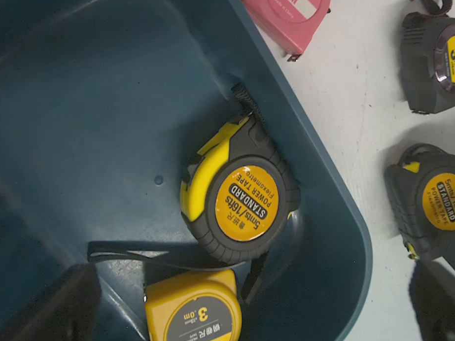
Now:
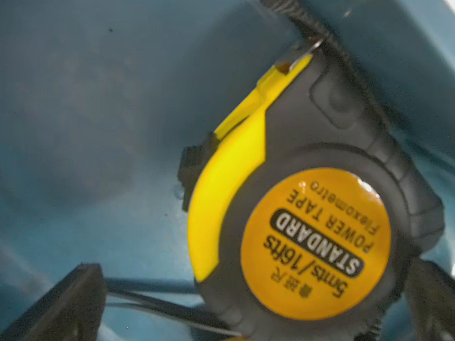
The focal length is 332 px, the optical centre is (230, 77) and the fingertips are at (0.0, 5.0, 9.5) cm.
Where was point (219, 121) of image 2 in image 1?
[198, 148]
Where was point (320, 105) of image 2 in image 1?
[252, 138]
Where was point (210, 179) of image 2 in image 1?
[203, 169]
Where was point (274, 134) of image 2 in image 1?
[232, 149]
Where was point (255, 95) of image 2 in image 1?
[219, 135]
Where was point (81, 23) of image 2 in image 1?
[120, 79]
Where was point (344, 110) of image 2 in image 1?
[261, 141]
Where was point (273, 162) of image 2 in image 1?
[231, 162]
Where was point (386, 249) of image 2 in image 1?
[276, 206]
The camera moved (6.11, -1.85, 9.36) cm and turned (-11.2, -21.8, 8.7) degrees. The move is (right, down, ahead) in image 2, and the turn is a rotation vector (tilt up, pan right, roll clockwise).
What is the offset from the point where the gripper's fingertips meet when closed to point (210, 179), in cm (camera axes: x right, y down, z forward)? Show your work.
In image 1: (203, 169)
Lens distortion: small
With the camera's turn undone = (203, 169) rotated by (11.2, 21.8, -8.7) degrees = (341, 97)
Shift in x = 341 − 210 = 131 px
Pixels from centre = 341 − 230 = 111 px
Depth = (focal length × move right − pixels from centre × move ahead) ÷ shift = (332 × 6.11 − 111 × 9.36) ÷ 131 = (2028.52 − 1038.96) ÷ 131 = 989.56 ÷ 131 = 7.6 cm
Right of the camera = (x − centre x) × depth ÷ focal length = (210 − 230) × 7.6 ÷ 332 = -0.5 cm
Down from the camera = (y − centre y) × depth ÷ focal length = (179 − 77) × 7.6 ÷ 332 = 2.3 cm
From the fingertips = (right, down, depth) − fingertips = (-0.5, 2.3, 7.6) − (0.0, 5.0, 9.5) = (-0.5, -2.7, -1.9) cm
If I closed now, would that point be between the fingertips? no
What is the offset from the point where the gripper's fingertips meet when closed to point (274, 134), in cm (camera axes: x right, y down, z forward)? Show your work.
In image 1: (232, 149)
Lens distortion: small
With the camera's turn undone = (232, 149) rotated by (11.2, 21.8, -8.7) degrees = (370, 74)
Shift in x = 370 − 274 = 96 px
Pixels from centre = 370 − 230 = 140 px
Depth = (focal length × move right − pixels from centre × move ahead) ÷ shift = (332 × 6.11 − 140 × 9.36) ÷ 96 = (2028.52 − 1310.4) ÷ 96 = 718.12 ÷ 96 = 7.5 cm
Right of the camera = (x − centre x) × depth ÷ focal length = (274 − 230) × 7.5 ÷ 332 = 1.0 cm
Down from the camera = (y − centre y) × depth ÷ focal length = (134 − 77) × 7.5 ÷ 332 = 1.3 cm
From the fingertips = (right, down, depth) − fingertips = (1.0, 1.3, 7.5) − (0.0, 5.0, 9.5) = (1.0, -3.7, -2.0) cm
If I closed now, would that point be between the fingertips? no
